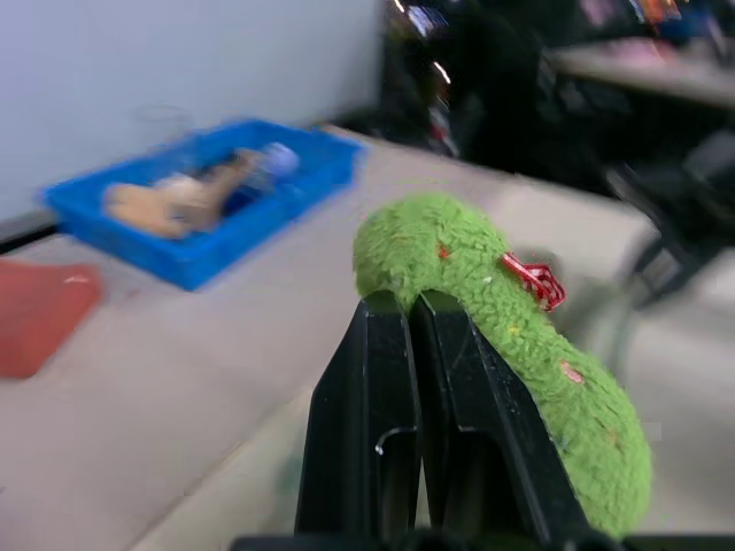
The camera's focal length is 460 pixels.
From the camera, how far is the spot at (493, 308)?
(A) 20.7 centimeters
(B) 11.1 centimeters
B
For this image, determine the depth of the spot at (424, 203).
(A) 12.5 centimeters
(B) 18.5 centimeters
A
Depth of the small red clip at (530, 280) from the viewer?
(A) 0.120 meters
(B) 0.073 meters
A
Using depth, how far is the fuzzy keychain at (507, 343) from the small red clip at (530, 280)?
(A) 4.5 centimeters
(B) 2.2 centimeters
B
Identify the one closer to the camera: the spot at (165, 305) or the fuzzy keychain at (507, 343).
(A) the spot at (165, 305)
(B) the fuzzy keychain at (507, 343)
B
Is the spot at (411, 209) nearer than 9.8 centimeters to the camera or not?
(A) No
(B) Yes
A
